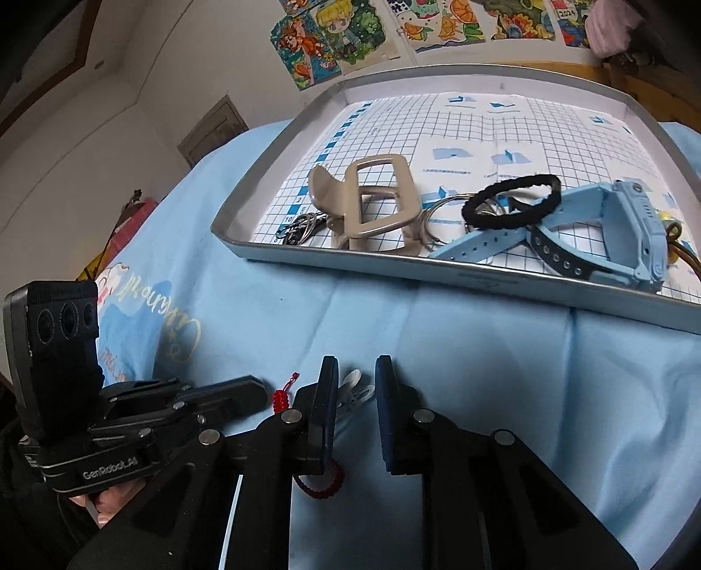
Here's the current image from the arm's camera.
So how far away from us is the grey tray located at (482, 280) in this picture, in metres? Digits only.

0.096

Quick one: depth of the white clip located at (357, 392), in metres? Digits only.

0.113

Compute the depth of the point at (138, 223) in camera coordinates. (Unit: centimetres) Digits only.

146.5

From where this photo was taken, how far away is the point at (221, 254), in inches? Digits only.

8.4

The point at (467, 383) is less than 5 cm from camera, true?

No.

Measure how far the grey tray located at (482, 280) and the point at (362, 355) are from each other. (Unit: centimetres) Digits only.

6.3

